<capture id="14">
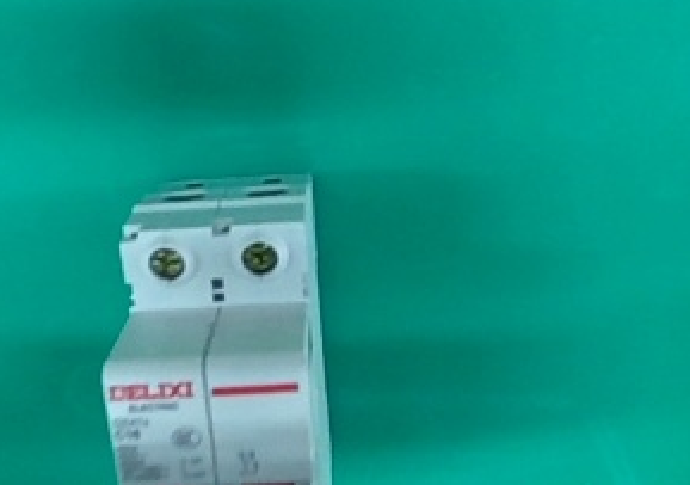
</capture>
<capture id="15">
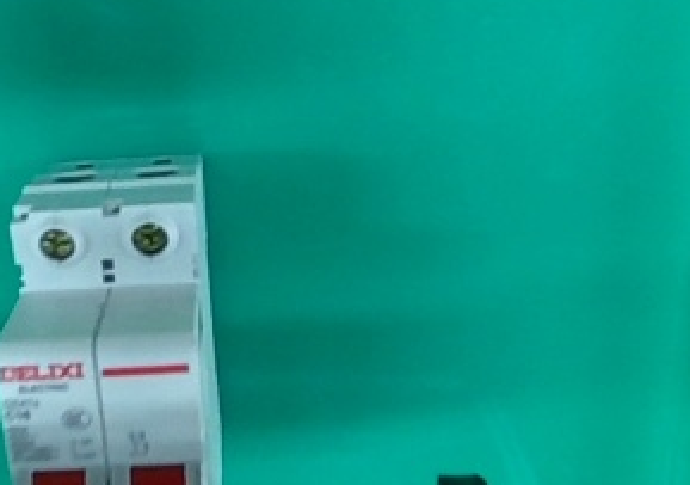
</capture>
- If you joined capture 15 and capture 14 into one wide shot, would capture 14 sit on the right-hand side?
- No.
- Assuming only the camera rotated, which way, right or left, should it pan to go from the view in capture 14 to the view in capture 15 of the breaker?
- Right.
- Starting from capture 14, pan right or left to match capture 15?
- Right.
